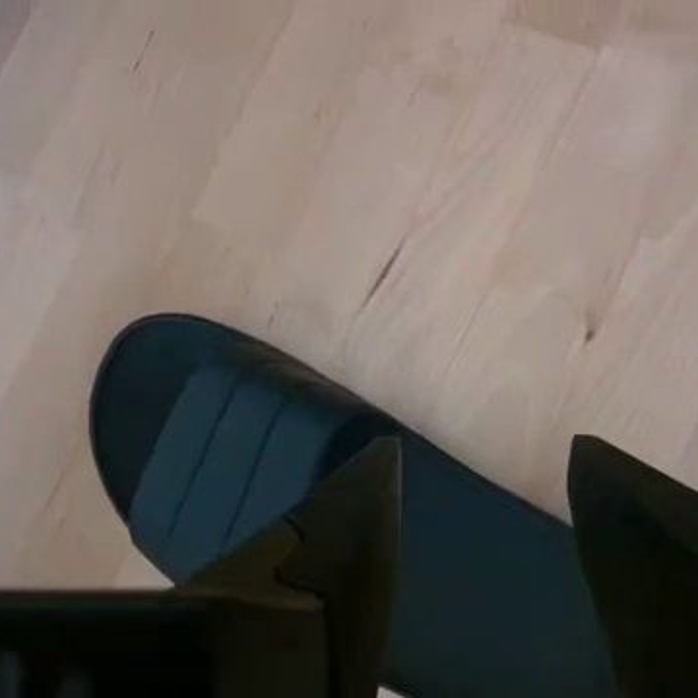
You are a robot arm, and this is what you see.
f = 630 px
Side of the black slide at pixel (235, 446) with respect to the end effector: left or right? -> left
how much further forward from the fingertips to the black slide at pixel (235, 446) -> approximately 0.088 meters
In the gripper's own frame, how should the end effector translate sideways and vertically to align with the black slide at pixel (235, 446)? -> left by 0.069 meters, down by 0.044 meters
